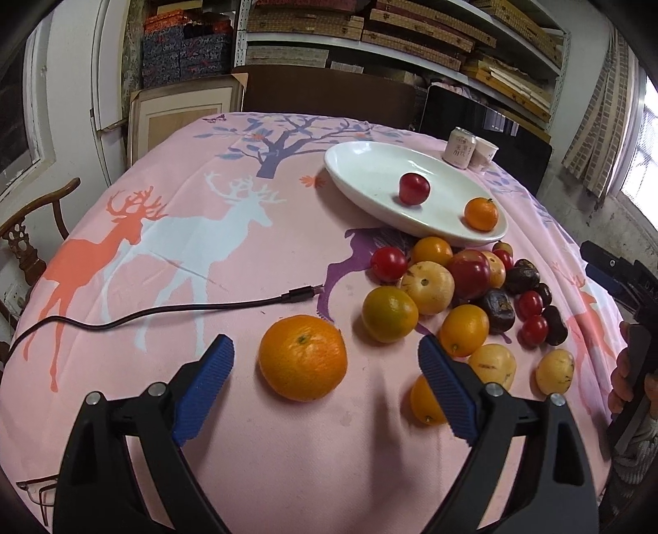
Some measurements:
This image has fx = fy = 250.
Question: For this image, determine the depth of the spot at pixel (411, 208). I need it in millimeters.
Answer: 288 millimeters

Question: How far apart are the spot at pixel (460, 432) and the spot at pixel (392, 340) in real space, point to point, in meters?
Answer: 0.094 meters

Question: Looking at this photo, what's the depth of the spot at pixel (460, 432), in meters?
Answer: 0.061 meters

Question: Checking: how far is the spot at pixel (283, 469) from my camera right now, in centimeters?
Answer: 9.9 centimeters

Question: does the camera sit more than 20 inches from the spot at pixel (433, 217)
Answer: No

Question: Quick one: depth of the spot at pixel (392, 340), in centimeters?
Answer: 15.5 centimeters

